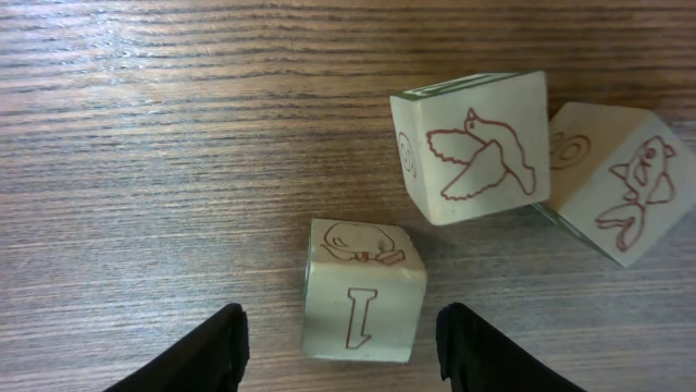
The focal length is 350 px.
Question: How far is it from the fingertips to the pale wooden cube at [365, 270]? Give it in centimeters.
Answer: 1.8 centimeters in a straight line.

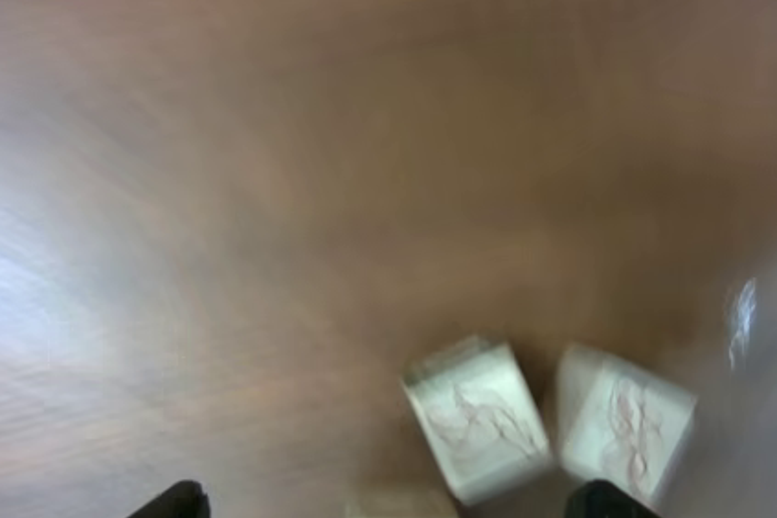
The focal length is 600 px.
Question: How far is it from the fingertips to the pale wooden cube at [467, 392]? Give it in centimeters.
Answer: 7.0 centimeters in a straight line.

